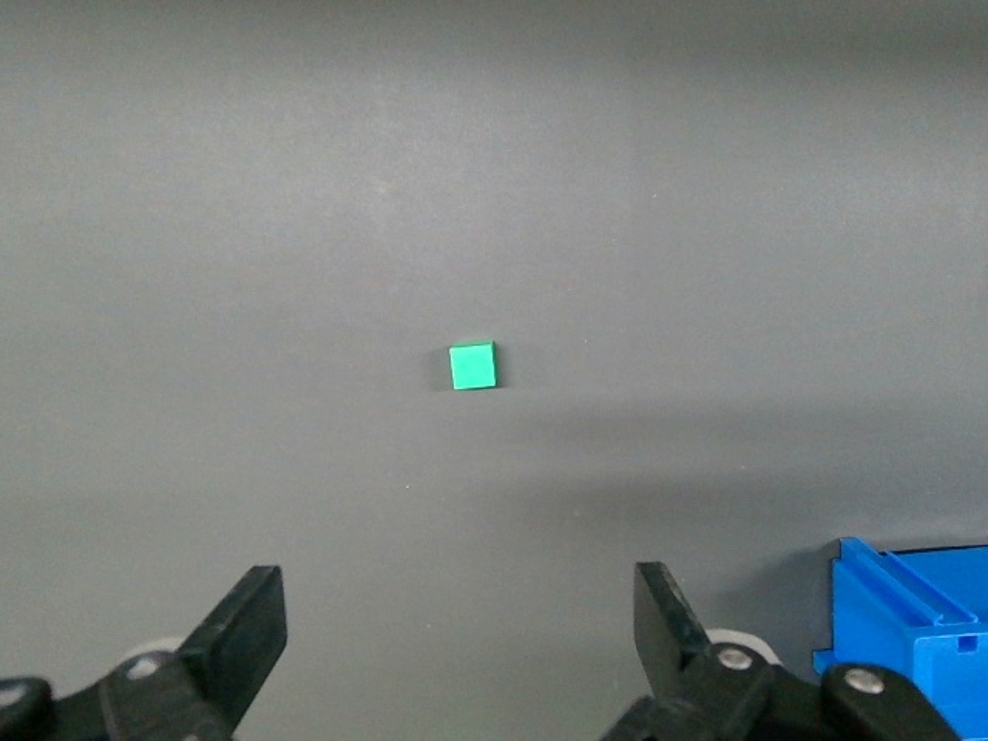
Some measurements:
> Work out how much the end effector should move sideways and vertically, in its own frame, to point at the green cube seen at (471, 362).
0.5 inches left, then 1.8 inches up
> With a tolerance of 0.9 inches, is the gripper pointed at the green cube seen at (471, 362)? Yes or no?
no
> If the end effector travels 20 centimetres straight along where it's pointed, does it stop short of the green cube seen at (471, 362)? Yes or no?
yes
